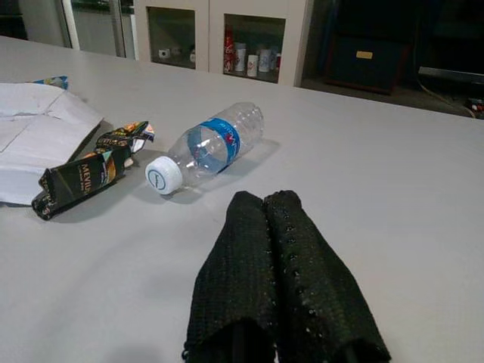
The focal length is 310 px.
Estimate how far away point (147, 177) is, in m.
0.257
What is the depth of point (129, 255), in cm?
20.7
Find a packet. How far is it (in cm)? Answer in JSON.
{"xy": [68, 184], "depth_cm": 22.9}
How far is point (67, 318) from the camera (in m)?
0.164
